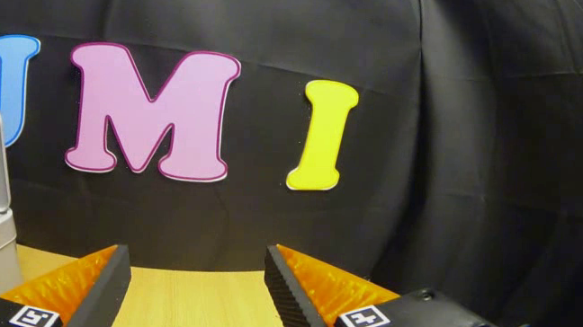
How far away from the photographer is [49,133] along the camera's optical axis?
20.80 inches

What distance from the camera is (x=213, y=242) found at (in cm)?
82.4

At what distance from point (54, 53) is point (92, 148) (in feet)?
1.002

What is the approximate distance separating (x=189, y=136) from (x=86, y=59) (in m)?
0.349

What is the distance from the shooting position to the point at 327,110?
0.836m

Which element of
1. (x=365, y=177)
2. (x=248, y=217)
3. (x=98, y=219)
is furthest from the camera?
(x=365, y=177)

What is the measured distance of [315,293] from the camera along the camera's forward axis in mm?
105

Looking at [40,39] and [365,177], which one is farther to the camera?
[365,177]

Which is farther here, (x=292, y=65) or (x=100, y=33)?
(x=292, y=65)

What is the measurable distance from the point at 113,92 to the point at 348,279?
2.265ft

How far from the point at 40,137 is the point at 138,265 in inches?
20.97

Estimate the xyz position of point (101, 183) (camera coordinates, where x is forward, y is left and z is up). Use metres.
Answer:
(0.631, 0.489, -0.076)

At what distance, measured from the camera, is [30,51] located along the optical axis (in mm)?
422

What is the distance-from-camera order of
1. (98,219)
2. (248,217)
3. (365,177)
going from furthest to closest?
(365,177), (248,217), (98,219)

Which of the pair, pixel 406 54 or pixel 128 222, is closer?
pixel 128 222

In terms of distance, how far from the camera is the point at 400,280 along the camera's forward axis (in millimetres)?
1071

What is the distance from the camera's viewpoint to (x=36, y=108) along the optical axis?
0.490 meters

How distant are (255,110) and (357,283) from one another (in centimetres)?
67.9

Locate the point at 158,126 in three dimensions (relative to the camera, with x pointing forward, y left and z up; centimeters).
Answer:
(64.8, 32.7, 10.3)

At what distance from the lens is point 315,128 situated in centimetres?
83.7

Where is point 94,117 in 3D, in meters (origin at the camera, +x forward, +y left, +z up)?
(0.570, 0.478, 0.122)

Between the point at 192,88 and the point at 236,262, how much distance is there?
63.6 centimetres

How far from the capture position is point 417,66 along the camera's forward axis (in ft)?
3.202
